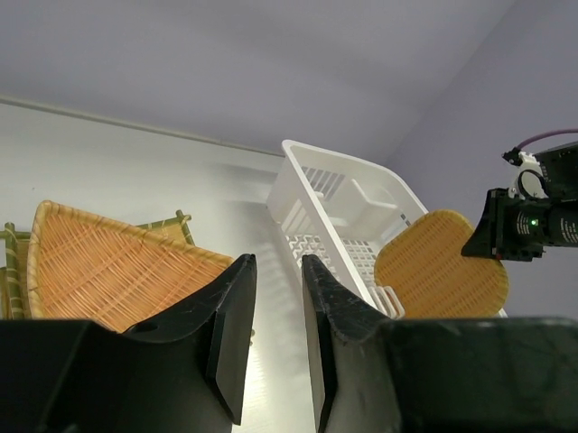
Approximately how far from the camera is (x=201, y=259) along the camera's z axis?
448mm

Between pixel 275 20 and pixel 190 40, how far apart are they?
16.6 cm

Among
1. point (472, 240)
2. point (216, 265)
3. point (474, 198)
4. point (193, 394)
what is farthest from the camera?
point (474, 198)

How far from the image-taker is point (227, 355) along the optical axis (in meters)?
0.088

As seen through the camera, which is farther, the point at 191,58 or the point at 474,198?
the point at 474,198

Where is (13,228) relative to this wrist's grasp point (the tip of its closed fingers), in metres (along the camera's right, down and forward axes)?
(-0.284, -0.009, 0.214)

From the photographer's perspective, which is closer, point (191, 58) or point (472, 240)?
point (472, 240)

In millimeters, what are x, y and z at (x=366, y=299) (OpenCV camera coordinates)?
(92, 95, 435)

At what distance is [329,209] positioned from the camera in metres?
0.788

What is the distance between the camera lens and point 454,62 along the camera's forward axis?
2.984 ft

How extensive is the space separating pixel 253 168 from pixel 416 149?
51.1 centimetres

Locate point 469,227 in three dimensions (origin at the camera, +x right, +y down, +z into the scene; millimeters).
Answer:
(284, 10, 563)

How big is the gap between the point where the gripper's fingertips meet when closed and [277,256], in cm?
48.1

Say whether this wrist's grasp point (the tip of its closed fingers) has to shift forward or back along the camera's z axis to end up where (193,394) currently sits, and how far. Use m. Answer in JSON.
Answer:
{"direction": "back", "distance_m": 0.088}

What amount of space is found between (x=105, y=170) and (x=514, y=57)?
2.985 ft

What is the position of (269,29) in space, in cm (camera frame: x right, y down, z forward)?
(-4.2, -37.3, 68.0)

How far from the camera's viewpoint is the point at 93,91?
2.111 feet

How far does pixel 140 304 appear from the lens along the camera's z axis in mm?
394

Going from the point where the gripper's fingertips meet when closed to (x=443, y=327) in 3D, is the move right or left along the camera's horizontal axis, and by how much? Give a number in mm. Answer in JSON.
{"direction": "right", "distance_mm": 20}

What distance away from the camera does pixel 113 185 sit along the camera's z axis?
558 mm

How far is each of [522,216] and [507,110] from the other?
0.503 m

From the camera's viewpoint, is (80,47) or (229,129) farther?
(229,129)

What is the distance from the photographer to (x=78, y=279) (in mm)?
361

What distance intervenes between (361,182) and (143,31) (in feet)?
1.657

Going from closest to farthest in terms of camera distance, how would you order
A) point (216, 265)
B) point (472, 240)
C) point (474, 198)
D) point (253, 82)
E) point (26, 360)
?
point (26, 360)
point (216, 265)
point (472, 240)
point (253, 82)
point (474, 198)

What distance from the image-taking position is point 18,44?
1.817 feet

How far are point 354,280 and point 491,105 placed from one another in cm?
67.5
